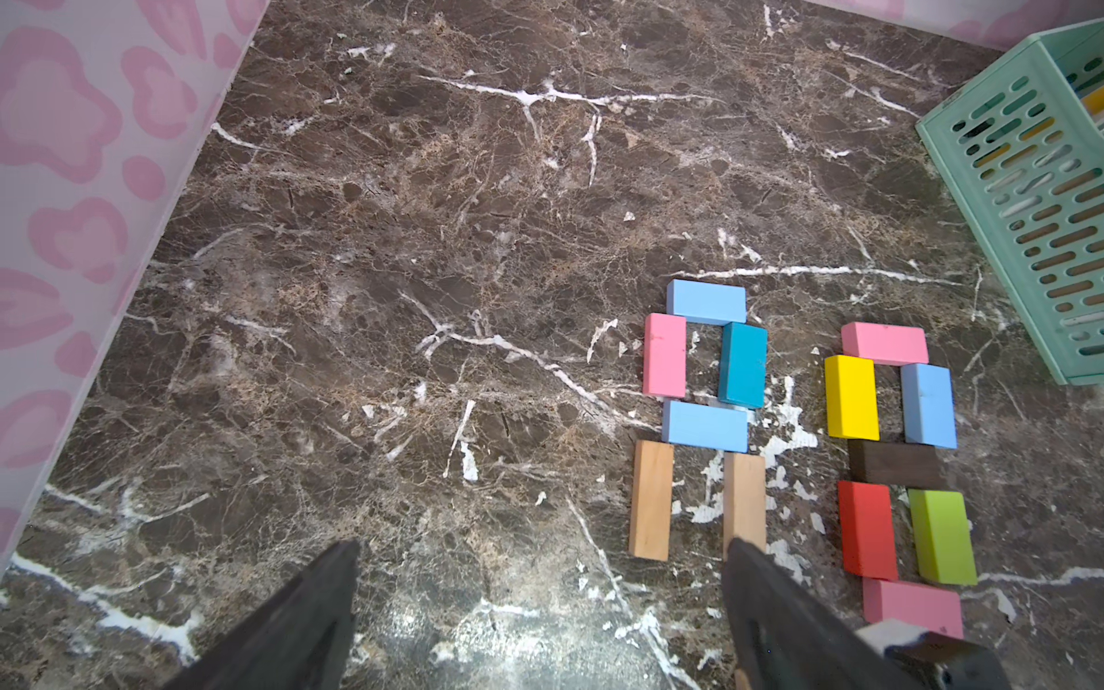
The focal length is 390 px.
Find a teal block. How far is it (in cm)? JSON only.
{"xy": [745, 338], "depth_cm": 30.7}
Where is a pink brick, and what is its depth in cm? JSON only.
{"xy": [664, 329], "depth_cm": 30.4}
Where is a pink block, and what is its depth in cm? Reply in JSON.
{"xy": [894, 346], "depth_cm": 31.5}
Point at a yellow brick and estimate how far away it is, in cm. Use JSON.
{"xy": [848, 372], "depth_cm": 30.7}
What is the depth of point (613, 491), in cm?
28.8
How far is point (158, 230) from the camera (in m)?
0.31
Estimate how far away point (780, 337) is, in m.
0.33
